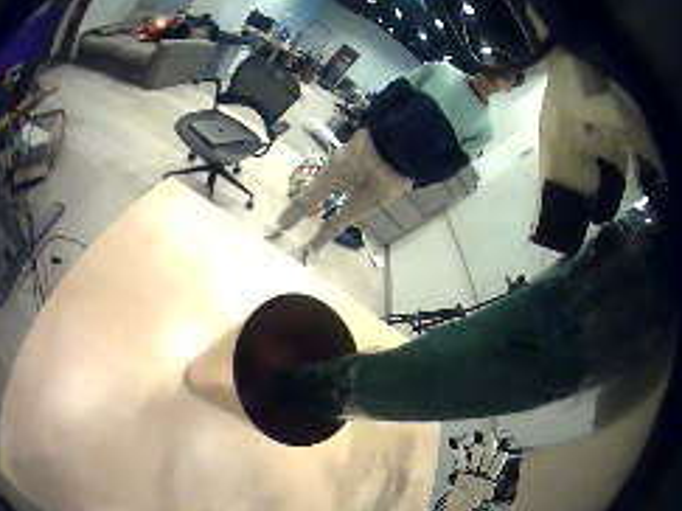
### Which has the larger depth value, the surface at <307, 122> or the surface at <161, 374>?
surface at <307, 122>

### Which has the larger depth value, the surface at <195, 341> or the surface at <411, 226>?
surface at <411, 226>

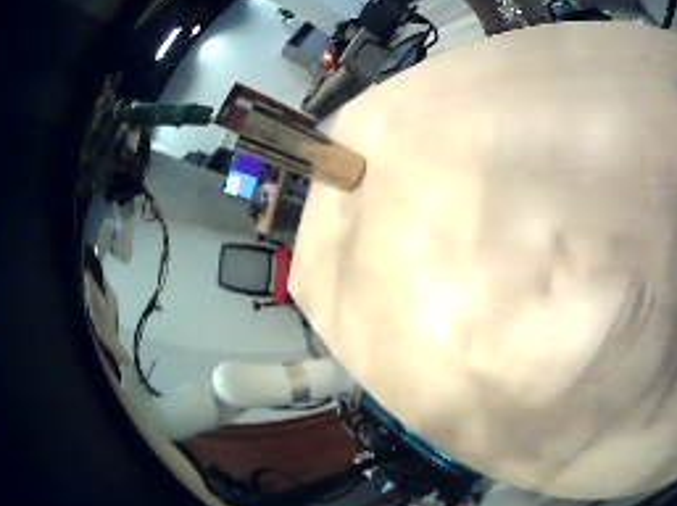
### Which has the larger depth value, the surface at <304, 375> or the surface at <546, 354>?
surface at <304, 375>

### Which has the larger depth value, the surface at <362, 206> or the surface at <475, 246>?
surface at <362, 206>

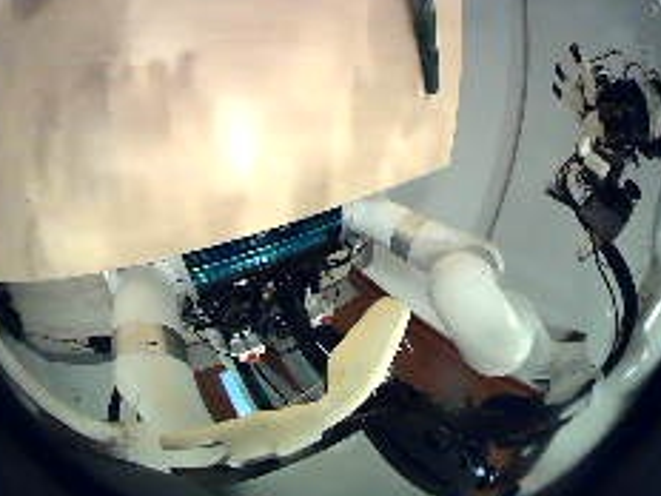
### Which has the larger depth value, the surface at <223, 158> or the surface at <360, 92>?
surface at <360, 92>

